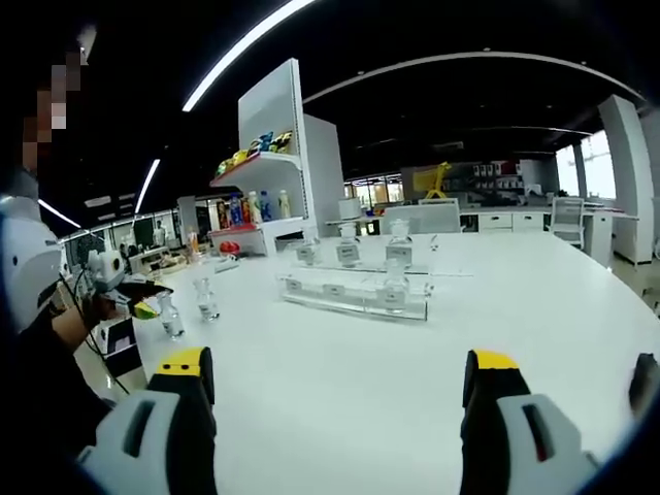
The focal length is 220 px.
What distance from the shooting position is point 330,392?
0.675ft

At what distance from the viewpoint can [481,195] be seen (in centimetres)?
423.0

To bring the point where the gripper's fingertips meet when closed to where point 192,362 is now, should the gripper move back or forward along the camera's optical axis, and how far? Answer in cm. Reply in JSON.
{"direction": "back", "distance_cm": 4.9}

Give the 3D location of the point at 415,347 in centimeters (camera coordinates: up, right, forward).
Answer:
(-13.6, 10.5, 26.5)

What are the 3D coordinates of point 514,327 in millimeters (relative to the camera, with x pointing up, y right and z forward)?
(-120, 265, 233)

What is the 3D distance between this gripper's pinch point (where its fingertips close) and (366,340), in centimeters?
19.3

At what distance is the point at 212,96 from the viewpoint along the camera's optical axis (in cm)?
209.7

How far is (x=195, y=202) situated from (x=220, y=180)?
6675mm

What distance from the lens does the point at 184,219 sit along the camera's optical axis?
6.06 meters

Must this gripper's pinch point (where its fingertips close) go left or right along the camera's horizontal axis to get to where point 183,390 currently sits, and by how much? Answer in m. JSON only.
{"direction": "left", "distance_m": 0.077}

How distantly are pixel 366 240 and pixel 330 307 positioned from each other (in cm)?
74.2

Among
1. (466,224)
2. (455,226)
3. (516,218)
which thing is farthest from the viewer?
(466,224)

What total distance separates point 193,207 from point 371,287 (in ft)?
26.25

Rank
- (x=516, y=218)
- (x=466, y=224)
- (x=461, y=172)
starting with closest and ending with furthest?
(x=516, y=218)
(x=466, y=224)
(x=461, y=172)

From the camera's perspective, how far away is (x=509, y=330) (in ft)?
0.76

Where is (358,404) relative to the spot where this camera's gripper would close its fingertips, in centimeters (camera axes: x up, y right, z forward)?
(-10.7, 0.9, 5.5)

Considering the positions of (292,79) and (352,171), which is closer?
(292,79)

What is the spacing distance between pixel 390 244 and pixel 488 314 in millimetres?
220

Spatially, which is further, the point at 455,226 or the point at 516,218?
the point at 516,218

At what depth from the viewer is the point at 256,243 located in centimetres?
108.4

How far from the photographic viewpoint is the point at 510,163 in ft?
11.85

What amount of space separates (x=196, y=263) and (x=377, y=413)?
1353 mm

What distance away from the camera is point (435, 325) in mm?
303

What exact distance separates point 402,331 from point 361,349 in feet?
0.24

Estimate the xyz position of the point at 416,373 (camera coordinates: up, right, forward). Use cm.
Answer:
(-14.8, 9.1, 21.3)

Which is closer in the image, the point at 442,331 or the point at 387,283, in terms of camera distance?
the point at 442,331

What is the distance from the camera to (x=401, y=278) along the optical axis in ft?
1.16
